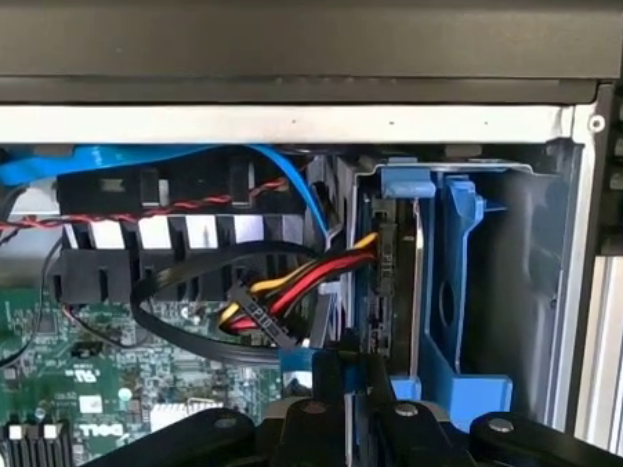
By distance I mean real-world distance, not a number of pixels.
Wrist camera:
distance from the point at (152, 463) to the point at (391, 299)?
11.7 centimetres or so.
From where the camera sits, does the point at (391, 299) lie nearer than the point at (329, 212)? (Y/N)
Y.
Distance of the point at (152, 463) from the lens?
About 8.6 centimetres.
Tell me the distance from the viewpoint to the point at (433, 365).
Somewhere near 21.4 centimetres.
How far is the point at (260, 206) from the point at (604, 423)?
I'd say 31.4 centimetres.
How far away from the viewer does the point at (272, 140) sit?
Maybe 15.7 centimetres.
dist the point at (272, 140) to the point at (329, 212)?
Straight line: 8.6 centimetres.
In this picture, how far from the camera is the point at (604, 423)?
38.8 centimetres from the camera.
